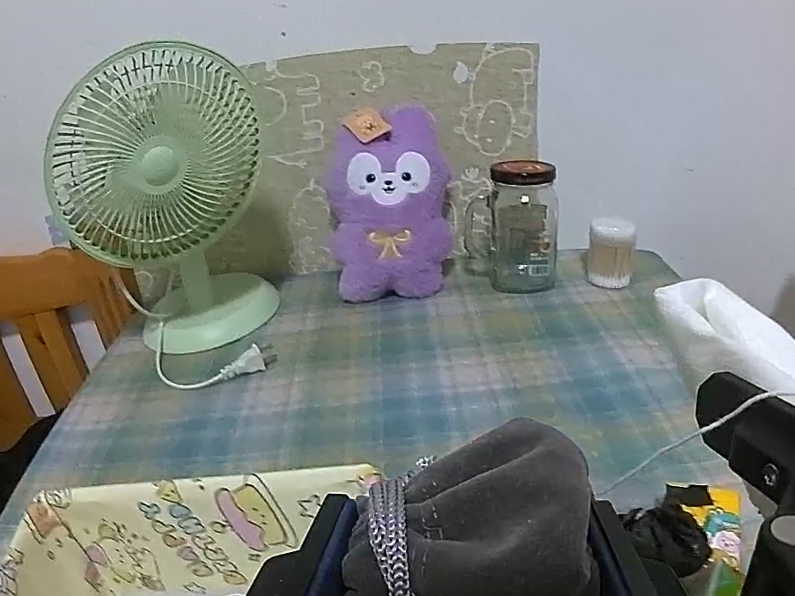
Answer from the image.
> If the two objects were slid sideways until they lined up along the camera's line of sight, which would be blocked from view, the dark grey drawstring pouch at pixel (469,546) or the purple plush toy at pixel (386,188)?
the purple plush toy
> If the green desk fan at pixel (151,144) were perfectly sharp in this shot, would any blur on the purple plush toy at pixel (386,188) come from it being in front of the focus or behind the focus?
behind the focus
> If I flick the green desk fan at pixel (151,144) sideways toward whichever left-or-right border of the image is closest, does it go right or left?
left
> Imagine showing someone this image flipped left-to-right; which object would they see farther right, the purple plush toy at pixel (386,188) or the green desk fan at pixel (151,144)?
the green desk fan
